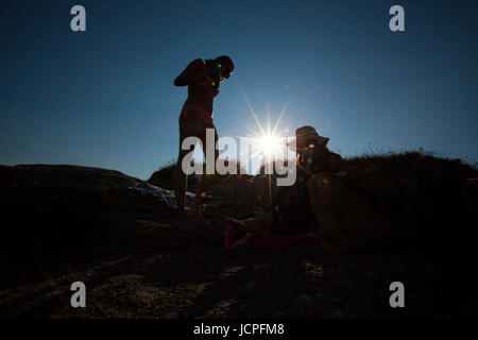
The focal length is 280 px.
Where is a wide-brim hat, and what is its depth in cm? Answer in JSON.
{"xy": [306, 139], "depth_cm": 223.5}
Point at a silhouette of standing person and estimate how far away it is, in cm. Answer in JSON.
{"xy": [198, 119], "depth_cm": 287.9}
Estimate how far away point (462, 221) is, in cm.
157.6
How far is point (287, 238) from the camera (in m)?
2.215
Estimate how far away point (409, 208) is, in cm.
164.2
